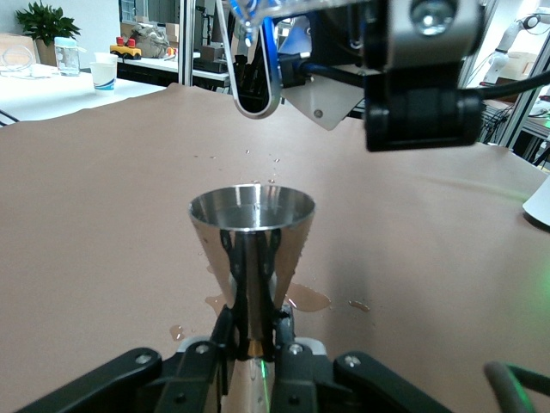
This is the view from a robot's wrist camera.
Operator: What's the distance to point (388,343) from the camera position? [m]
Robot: 0.285 metres.
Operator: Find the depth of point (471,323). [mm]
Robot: 324 millimetres.
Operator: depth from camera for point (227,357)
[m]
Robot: 0.130 metres.
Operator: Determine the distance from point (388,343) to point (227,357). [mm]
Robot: 202 millimetres.
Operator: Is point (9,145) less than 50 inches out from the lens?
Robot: Yes.
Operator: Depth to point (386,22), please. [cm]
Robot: 12.8 centimetres.
